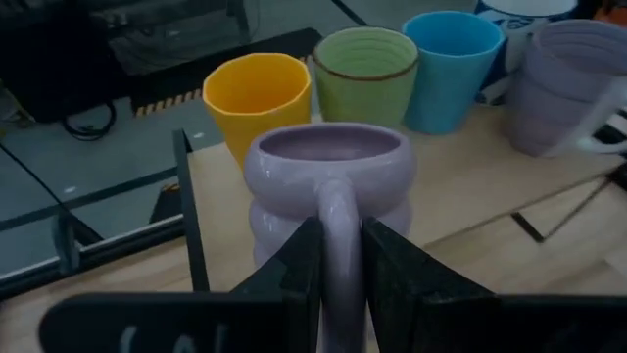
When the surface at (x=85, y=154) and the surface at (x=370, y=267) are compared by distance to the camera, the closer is the surface at (x=370, y=267).
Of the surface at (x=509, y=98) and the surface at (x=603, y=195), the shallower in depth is the surface at (x=509, y=98).
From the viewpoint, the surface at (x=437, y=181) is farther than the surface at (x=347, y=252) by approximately 212 mm.
